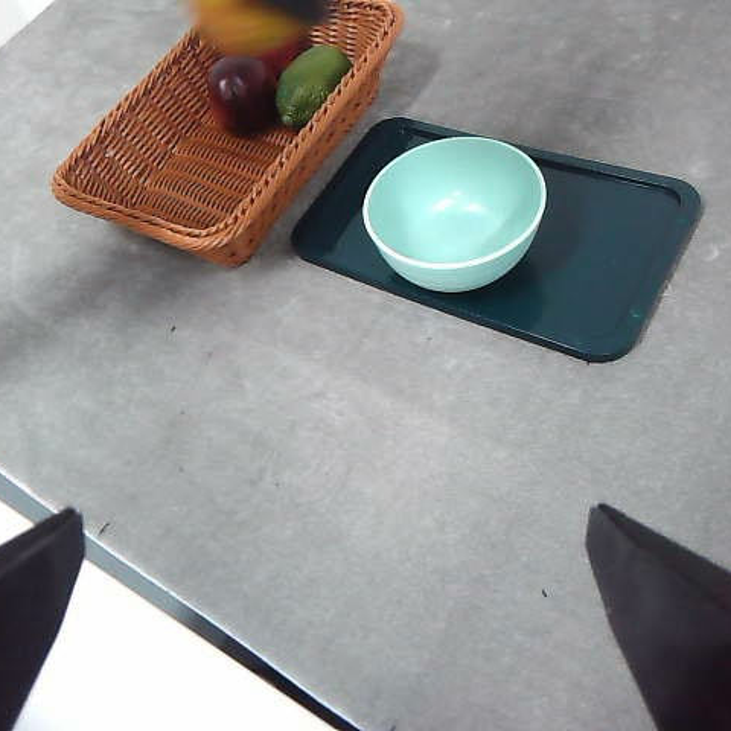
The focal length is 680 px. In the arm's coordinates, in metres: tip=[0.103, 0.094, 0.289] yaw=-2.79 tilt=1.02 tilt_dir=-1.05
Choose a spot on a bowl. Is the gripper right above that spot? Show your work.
Bowl: at (454, 209)
Where the gripper would land: below the image
Offset right in the image ≈ 0.025 m
Offset up in the image ≈ 0.342 m
Image right, in the arm's axes = (cos(yaw), sin(yaw)) = (cos(-2.79), sin(-2.79)) = (-0.939, -0.344)
Image up, in the arm's axes = (-sin(yaw), cos(yaw)) = (0.344, -0.939)
Move = offset right × image right + offset up × image up = 0.025 × (-0.939, -0.344) + 0.342 × (0.344, -0.939) = (0.094, -0.330) m
Goal = tip + move = (0.103, 0.094) + (0.094, -0.330) = (0.197, -0.236) m
Length of the move = √(0.094² + (-0.330)²) = 0.343 m
Lined up (within 0.02 m)? 0.343 ≥ 0.02, so no
